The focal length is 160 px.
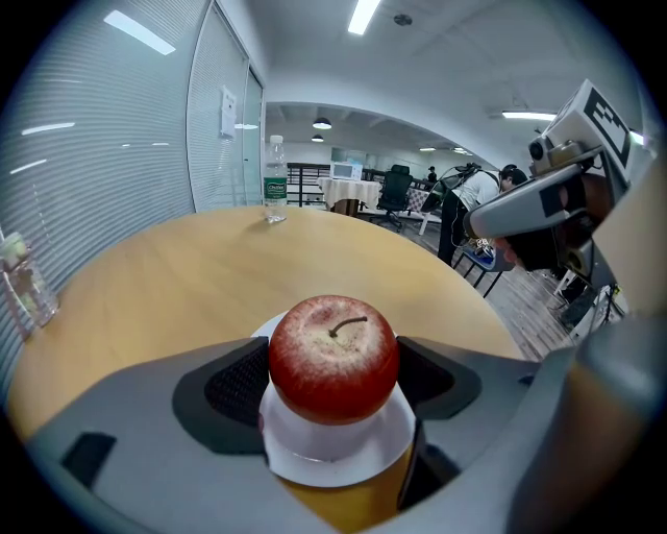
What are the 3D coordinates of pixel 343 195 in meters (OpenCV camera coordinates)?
(0.133, -0.957, 2.044)

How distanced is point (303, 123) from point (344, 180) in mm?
2894

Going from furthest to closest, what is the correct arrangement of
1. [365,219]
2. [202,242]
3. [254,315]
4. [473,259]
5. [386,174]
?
1. [365,219]
2. [386,174]
3. [473,259]
4. [202,242]
5. [254,315]

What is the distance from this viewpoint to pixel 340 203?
2699 mm

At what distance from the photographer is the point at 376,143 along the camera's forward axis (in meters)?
3.817

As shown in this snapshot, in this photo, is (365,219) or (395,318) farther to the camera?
(365,219)

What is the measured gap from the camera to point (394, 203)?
2.584 metres

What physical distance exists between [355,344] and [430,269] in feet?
0.880

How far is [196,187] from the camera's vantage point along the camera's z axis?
84.7 centimetres

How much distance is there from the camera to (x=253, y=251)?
11.15 inches

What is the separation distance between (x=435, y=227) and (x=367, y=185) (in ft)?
7.334

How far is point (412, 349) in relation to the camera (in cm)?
8.2

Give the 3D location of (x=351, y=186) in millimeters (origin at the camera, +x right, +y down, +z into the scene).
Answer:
(244, -1071, 1984)

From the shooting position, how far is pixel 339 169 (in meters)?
2.067

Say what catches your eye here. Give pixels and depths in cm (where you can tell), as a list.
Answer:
- water bottle (274, 176)
- red apple (334, 359): 7.9 cm
- small white plate (336, 467)
- small clear jar (24, 284)

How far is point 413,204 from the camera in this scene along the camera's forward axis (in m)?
2.734

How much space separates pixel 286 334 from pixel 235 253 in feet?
0.820

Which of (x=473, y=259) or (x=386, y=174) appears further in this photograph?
(x=386, y=174)
